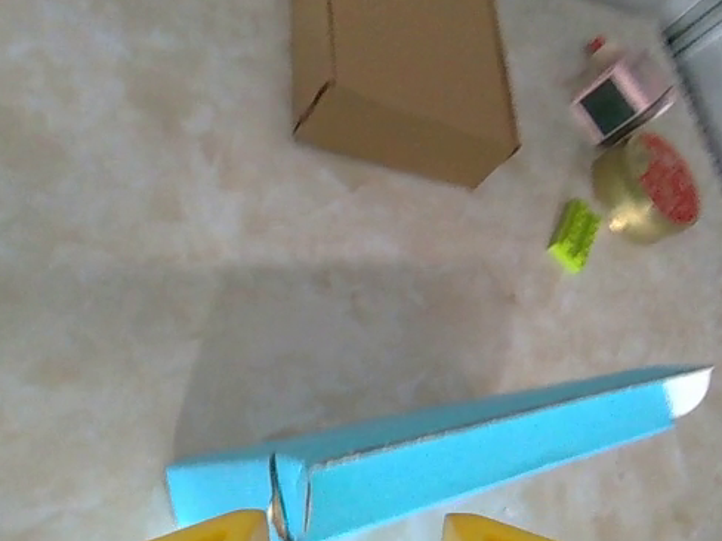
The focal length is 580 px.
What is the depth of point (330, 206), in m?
0.38
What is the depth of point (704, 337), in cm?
53.6
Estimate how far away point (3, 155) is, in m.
0.29
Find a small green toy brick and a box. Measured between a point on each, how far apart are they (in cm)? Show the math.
Small green toy brick: pixel (576, 231), depth ~ 47.3 cm
Box: pixel (398, 64), depth ~ 37.1 cm
Difference across the image ~ 17.7 cm
Depth difference = 47.3 - 37.1 = 10.2 cm
Total distance = sqrt(difference across the image**2 + depth difference**2) = sqrt(17.7**2 + 10.2**2) = 20.4 cm
